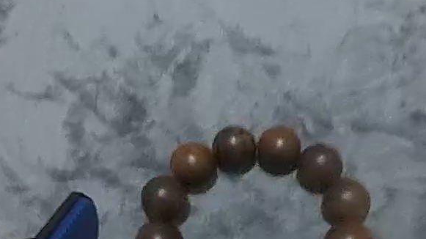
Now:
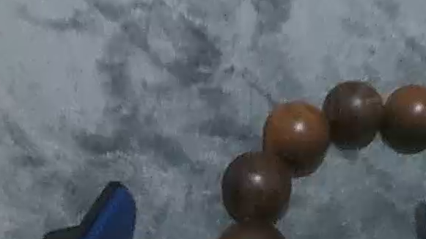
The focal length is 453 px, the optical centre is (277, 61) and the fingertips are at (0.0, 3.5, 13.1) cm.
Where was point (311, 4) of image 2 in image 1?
[213, 72]
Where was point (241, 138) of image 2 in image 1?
[158, 169]
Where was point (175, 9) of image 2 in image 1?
[116, 82]
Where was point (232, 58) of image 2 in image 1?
[153, 115]
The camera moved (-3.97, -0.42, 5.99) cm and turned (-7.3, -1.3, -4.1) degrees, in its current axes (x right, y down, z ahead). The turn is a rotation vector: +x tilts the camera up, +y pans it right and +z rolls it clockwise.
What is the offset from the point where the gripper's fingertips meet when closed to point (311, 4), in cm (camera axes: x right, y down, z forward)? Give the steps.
In image 1: (213, 72)
Lens distortion: small
With the camera's turn undone = (213, 72) rotated by (7.3, 1.3, 4.1) degrees = (225, 10)
Shift in x = 225 - 311 = -86 px
Pixels from centre = 225 - 277 = -52 px
Depth = (focal length · move right - pixels from centre · move ahead) / shift = (453 · (-3.97) - (-52) · 5.99) / (-86) = (-1798.41 - (-311.48)) / (-86) = -1486.93 / (-86) = 17.3 cm
Right of the camera = (x - centre x) · depth / focal length = (311 - 277) · 17.3 / 453 = 1.3 cm
Down from the camera = (y - centre y) · depth / focal length = (4 - 61) · 17.3 / 453 = -2.2 cm
Offset = (right, down, depth) - fingertips = (1.3, -2.2, 17.3) - (0.0, 3.5, 13.1) = (1.3, -5.7, 4.2) cm
If I closed now, would that point be between the fingertips? no
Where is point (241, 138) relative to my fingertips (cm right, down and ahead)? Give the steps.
In image 1: (158, 169)
Lens distortion: too large to triangulate
Depth ≈ 13.5 cm
Right of the camera = (x - centre x) · depth / focal length = (241 - 277) · 13.5 / 453 = -1.1 cm
Down from the camera = (y - centre y) · depth / focal length = (138 - 61) · 13.5 / 453 = 2.3 cm
Offset = (right, down, depth) - fingertips = (-1.1, 2.3, 13.5) - (0.0, 3.5, 13.1) = (-1.1, -1.2, 0.4) cm
If I closed now, would that point be between the fingertips? maybe
